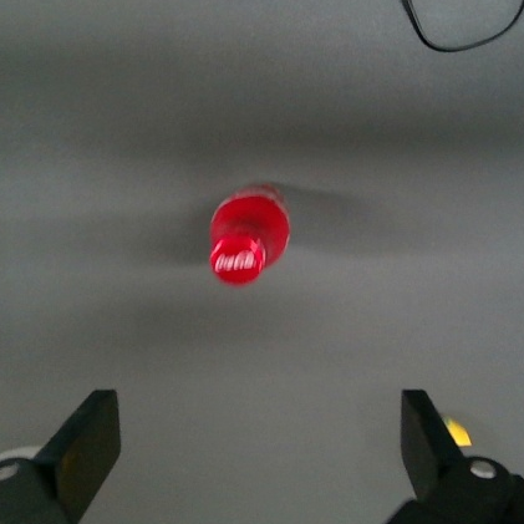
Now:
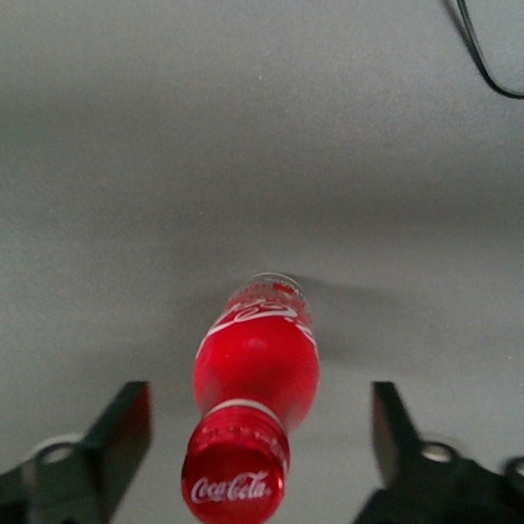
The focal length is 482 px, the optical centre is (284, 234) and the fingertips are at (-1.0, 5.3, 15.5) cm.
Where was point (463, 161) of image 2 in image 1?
[402, 99]
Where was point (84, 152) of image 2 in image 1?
[121, 91]
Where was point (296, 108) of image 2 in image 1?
[279, 58]
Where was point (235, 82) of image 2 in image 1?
[234, 38]
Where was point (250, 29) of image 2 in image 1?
out of view
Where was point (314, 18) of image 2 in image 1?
out of view
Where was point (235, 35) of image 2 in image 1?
[234, 1]
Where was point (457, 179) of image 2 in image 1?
[398, 113]
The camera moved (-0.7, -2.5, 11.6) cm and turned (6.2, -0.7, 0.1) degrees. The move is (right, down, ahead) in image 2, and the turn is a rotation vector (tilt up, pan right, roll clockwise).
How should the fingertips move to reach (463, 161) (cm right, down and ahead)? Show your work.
Same point in image 1: (402, 99)
Lens distortion: small
Without the rotation = (402, 99) rotated by (-6.2, 0.7, -0.1) degrees = (405, 153)
Parallax in x = 405 − 463 = -58 px
Pixels from centre = 405 − 284 = 121 px
Depth = (focal length × move right − pixels from centre × move ahead) ÷ parallax = (482 × (-0.7) − 121 × 11.6) ÷ (-58) = (-337.4 − 1403.6) ÷ (-58) = -1741 ÷ (-58) = 30.0 cm
Right of the camera = (x − centre x) × depth ÷ focal length = (463 − 284) × 30.0 ÷ 482 = 11.1 cm
Down from the camera = (y − centre y) × depth ÷ focal length = (161 − 234) × 30.0 ÷ 482 = -4.5 cm
Offset = (right, down, depth) − fingertips = (11.1, -4.5, 30.0) − (-1.0, 5.3, 15.5) = (12.1, -9.8, 14.5) cm
Would closing now pinch that exact spot? no
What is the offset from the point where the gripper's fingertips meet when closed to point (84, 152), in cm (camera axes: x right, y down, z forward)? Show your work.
Same point in image 1: (121, 91)
Lens distortion: small
Without the rotation = (121, 91) rotated by (-6.2, 0.7, -0.1) degrees = (131, 147)
Parallax in x = 131 − 84 = 47 px
Pixels from centre = 131 − 284 = -153 px
Depth = (focal length × move right − pixels from centre × move ahead) ÷ parallax = (482 × (-0.7) − (-153) × 11.6) ÷ 47 = (-337.4 − (-1774.8)) ÷ 47 = 1437.4 ÷ 47 = 30.6 cm
Right of the camera = (x − centre x) × depth ÷ focal length = (84 − 284) × 30.6 ÷ 482 = -12.7 cm
Down from the camera = (y − centre y) × depth ÷ focal length = (152 − 234) × 30.6 ÷ 482 = -5.2 cm
Offset = (right, down, depth) − fingertips = (-12.7, -5.2, 30.6) − (-1.0, 5.3, 15.5) = (-11.7, -10.5, 15.1) cm
Would closing now pinch that exact spot? no
